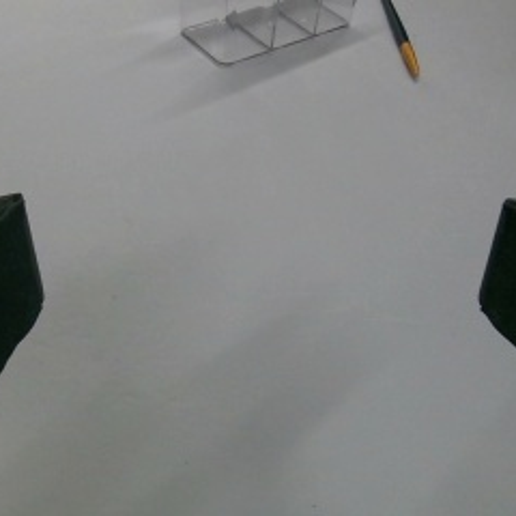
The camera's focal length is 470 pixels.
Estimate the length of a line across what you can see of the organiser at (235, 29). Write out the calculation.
True span ≈ 10.6 cm
Opposite edges: (183, 33), (323, 33)
Span in the image = 323 - 183 = 140 px
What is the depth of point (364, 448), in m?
0.17
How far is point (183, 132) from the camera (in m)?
0.28
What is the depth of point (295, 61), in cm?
33.2
